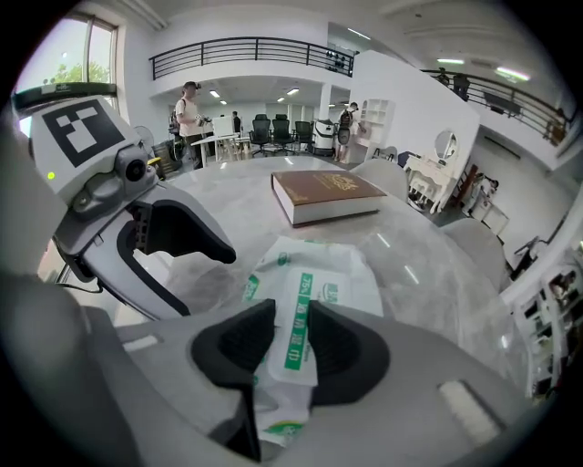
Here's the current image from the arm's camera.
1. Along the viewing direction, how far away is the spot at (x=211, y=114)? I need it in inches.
164.9 in.
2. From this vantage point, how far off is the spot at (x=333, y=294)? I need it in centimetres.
11.6 cm.
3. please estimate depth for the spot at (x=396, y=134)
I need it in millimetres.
2475 mm.
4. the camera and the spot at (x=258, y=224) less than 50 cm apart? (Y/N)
Y.
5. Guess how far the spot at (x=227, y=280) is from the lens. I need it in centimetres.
15.8 cm.
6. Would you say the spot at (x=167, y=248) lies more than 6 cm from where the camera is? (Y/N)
Y.
